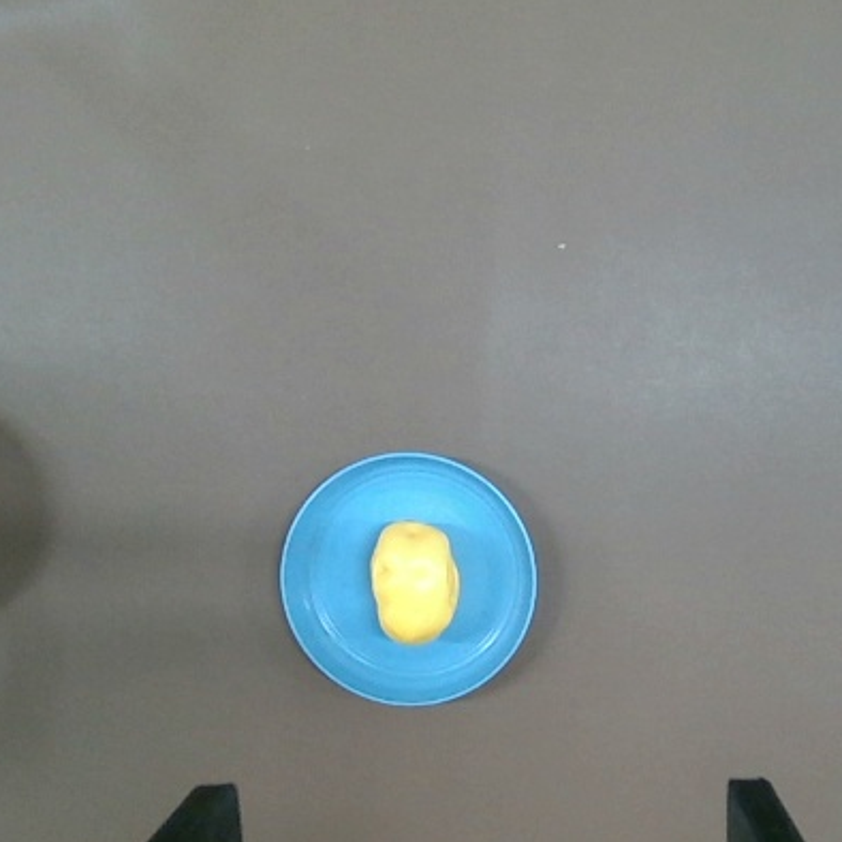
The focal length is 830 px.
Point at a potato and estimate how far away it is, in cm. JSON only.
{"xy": [415, 582], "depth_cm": 60.7}
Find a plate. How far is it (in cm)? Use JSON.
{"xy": [332, 588], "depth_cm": 65.7}
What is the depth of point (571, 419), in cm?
64.8
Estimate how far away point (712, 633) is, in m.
0.661
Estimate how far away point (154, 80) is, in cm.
63.2
